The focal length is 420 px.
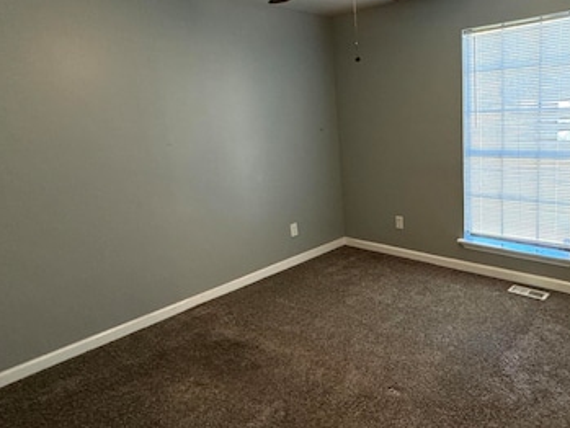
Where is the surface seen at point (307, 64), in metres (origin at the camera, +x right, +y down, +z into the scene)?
(0.24, -1.36, 3.72)

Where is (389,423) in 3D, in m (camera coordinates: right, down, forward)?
(0.48, 0.92, 1.84)

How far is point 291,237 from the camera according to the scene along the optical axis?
153 inches

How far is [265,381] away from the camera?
7.61 ft

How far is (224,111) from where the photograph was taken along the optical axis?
3.32 m

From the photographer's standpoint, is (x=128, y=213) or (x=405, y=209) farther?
(x=405, y=209)

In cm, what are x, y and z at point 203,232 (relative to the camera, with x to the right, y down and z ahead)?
(-56, 13, 336)

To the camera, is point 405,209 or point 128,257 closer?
point 128,257

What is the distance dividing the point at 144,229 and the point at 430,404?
2130 millimetres

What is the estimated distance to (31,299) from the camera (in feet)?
9.01

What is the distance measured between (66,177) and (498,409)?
265 centimetres

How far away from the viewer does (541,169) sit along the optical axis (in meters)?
2.67

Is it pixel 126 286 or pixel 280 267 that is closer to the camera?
pixel 126 286

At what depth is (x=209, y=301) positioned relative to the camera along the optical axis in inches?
135

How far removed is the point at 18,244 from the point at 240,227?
1.40 meters

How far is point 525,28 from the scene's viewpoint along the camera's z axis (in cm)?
254

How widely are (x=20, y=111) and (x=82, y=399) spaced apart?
1.55m

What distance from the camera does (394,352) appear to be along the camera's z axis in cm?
236

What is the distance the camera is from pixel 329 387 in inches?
85.1

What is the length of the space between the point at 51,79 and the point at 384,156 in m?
2.47

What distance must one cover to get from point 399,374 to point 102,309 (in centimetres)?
191
